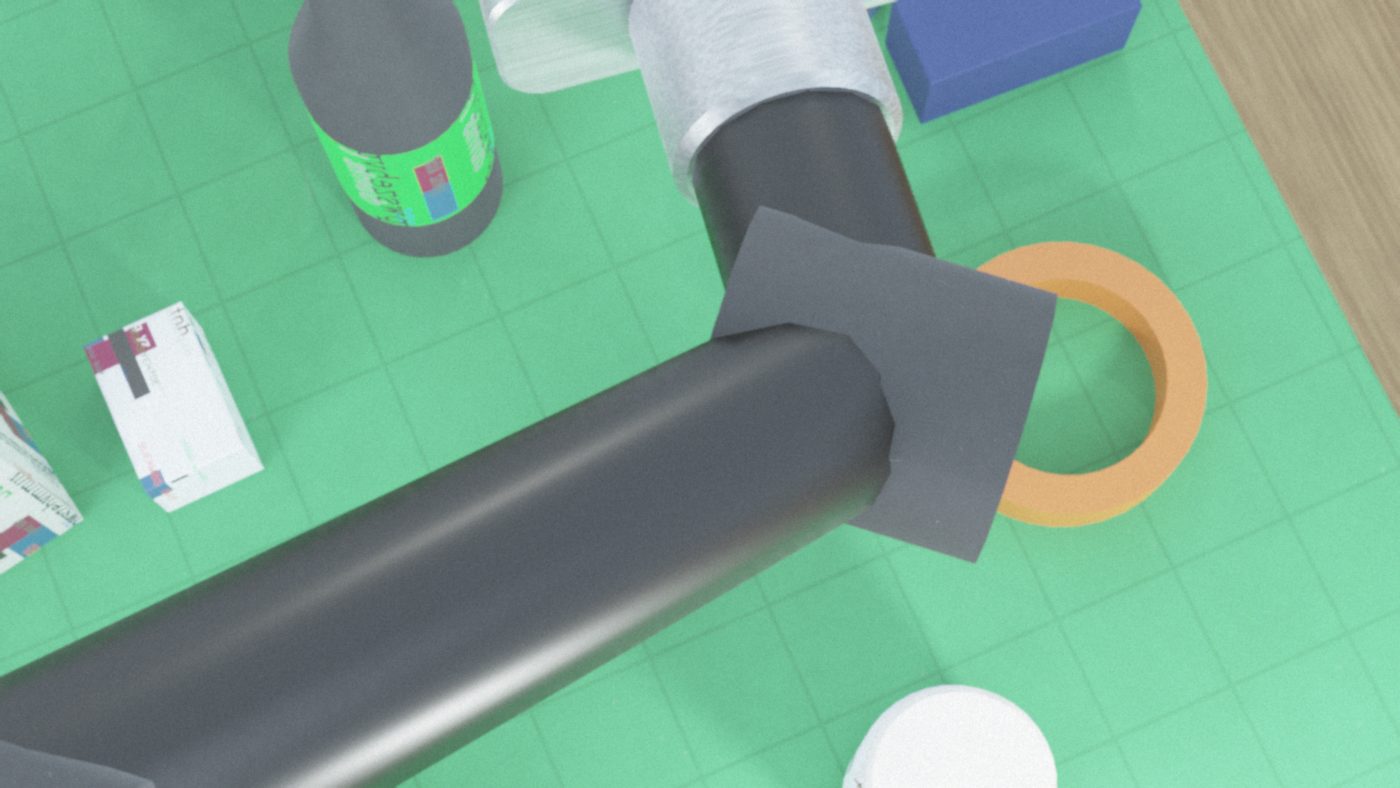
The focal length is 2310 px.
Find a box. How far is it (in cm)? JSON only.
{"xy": [172, 407], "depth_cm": 84.8}
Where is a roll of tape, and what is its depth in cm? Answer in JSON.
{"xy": [1166, 359], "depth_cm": 86.4}
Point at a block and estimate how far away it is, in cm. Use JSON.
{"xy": [996, 45], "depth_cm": 87.5}
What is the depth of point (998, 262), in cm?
87.4
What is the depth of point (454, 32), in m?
0.766
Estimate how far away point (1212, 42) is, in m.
1.835
